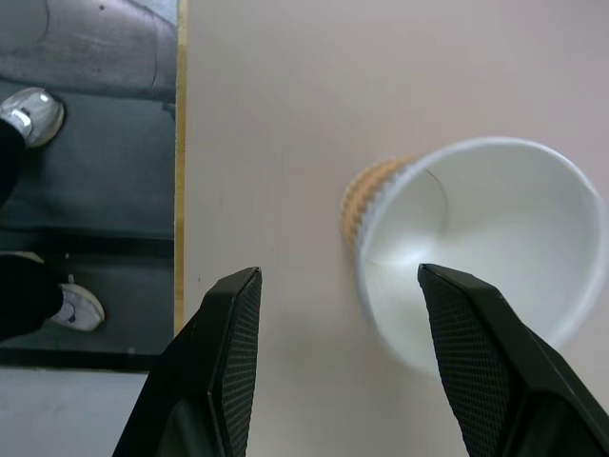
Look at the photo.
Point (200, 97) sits 17.0 cm from the camera.
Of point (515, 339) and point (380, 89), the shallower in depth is point (515, 339).
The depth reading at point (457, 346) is 8.0 cm.
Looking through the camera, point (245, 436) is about 7.6 cm away.
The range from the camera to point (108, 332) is 97.8 cm.
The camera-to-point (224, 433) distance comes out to 6.3 cm.
